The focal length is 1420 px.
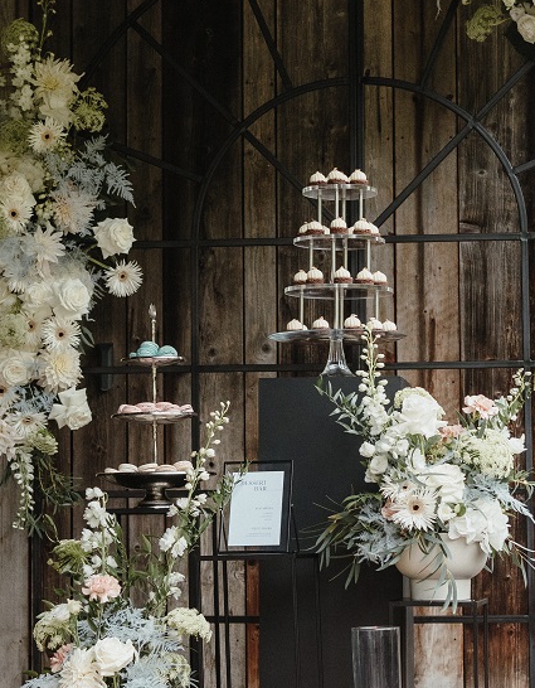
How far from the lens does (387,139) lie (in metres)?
4.59

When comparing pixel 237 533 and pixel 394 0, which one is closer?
pixel 237 533

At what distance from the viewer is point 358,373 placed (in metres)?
3.37

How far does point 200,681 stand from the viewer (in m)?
3.65

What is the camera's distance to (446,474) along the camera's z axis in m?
3.19

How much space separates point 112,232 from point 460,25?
134 centimetres

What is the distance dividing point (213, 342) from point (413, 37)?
3.87 ft

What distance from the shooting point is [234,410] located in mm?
4607

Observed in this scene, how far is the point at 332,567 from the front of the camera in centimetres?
350

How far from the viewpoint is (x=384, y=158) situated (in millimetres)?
4585

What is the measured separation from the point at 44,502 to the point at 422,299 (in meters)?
1.36

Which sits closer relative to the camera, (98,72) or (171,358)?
(171,358)

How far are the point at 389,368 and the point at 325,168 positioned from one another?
0.77 metres

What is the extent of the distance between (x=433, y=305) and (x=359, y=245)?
0.75 m

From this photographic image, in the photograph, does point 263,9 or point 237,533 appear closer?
point 237,533

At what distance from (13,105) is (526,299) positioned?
1650 mm

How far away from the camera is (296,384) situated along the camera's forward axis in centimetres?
353

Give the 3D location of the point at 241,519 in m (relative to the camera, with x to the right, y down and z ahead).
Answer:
(-0.06, 0.42, 3.37)

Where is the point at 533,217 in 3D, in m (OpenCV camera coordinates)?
(0.85, -0.40, 4.51)

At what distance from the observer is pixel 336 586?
3480 mm

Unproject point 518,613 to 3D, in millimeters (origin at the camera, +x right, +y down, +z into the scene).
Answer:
(789, 847, 4431)
